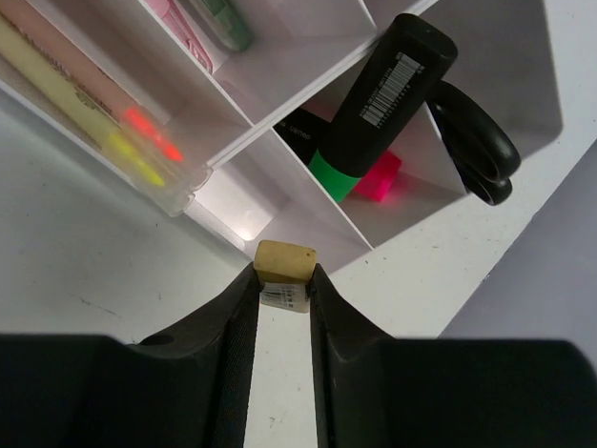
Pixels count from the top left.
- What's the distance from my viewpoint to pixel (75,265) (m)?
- ~0.21 metres
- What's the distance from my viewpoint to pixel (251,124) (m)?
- ~0.14 metres
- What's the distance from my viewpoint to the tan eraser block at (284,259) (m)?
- ~0.14 metres
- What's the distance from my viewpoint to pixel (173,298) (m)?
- ~0.25 metres
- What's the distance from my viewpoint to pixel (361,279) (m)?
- ~0.35 metres
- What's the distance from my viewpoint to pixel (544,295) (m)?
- ~0.46 metres
